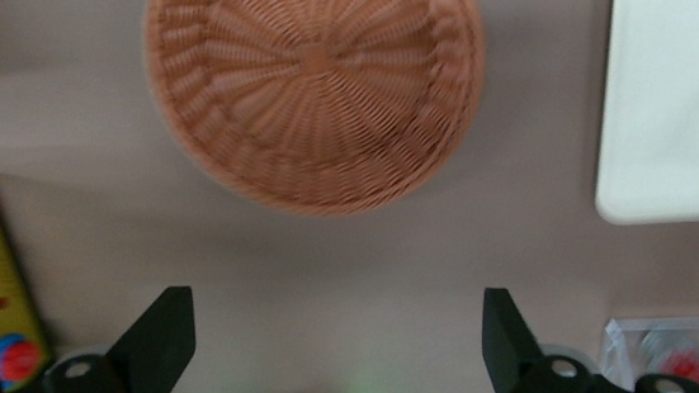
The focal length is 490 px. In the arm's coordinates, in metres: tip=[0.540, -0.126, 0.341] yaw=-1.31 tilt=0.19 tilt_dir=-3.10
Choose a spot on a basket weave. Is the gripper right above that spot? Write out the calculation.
Basket weave: at (315, 36)
Going straight down, the gripper lands at: (379, 70)
Offset right in the image ≈ -0.061 m
Offset up in the image ≈ 0.034 m
Image right, in the arm's axes = (cos(yaw), sin(yaw)) = (cos(-1.31), sin(-1.31)) = (0.258, -0.966)
Image up, in the arm's axes = (-sin(yaw), cos(yaw)) = (0.966, 0.258)
Move = offset right * image right + offset up * image up = -0.061 * (0.258, -0.966) + 0.034 * (0.966, 0.258) = (0.017, 0.068) m
New position = tip + move = (0.540, -0.126) + (0.017, 0.068) = (0.557, -0.058) m
Distance to move = sqrt(0.017^2 + 0.068^2) = 0.070 m
Lined up (within 0.02 m)? 0.070 >= 0.02, so no
